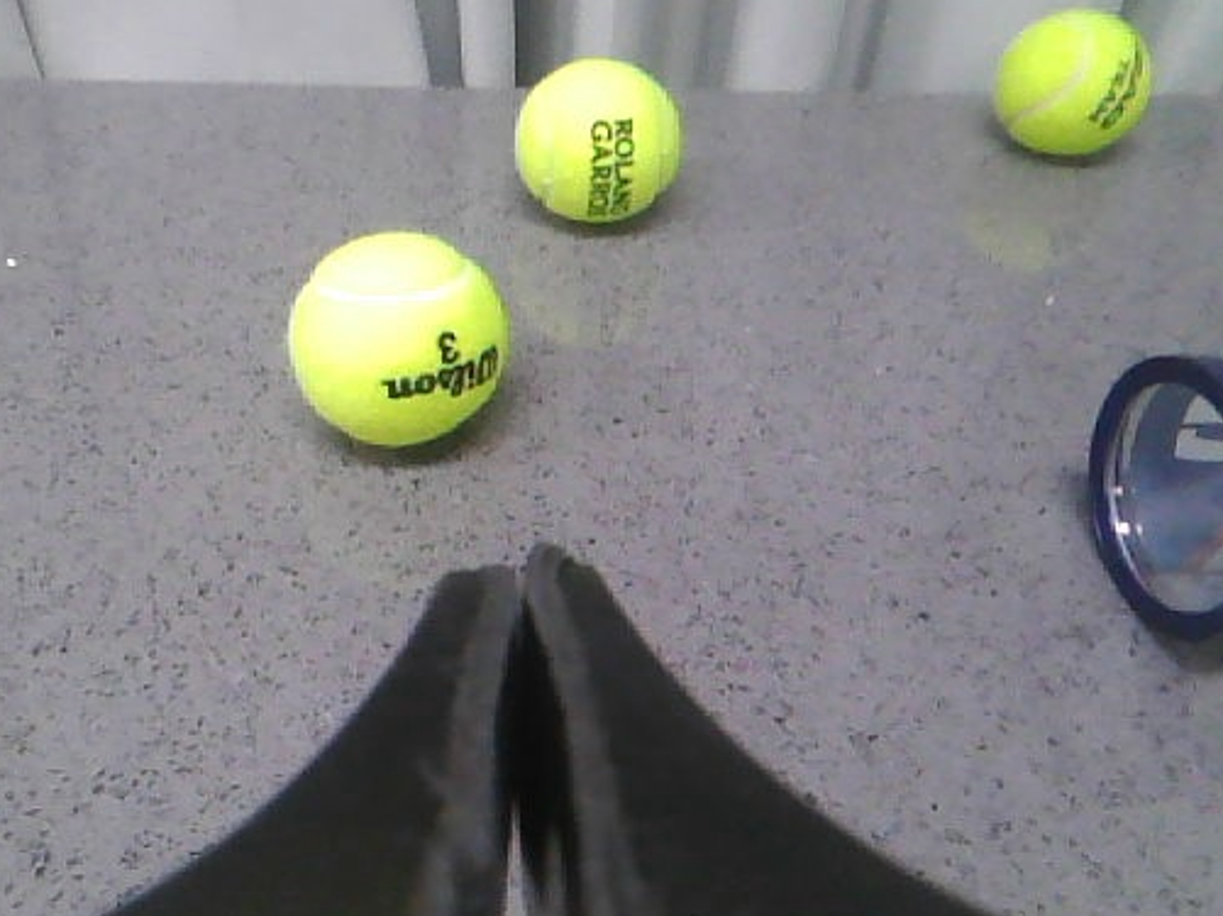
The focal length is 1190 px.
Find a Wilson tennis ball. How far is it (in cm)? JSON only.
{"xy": [399, 326], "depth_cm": 35.2}
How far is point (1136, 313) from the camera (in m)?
0.457
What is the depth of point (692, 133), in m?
0.579
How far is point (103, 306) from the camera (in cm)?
45.6
